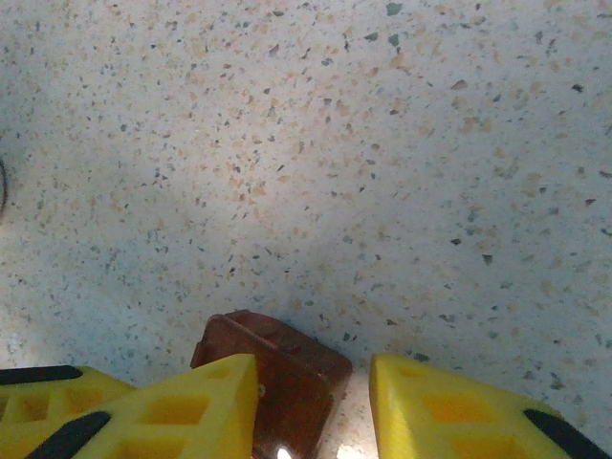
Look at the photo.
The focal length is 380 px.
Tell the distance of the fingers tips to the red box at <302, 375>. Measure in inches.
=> 0.1
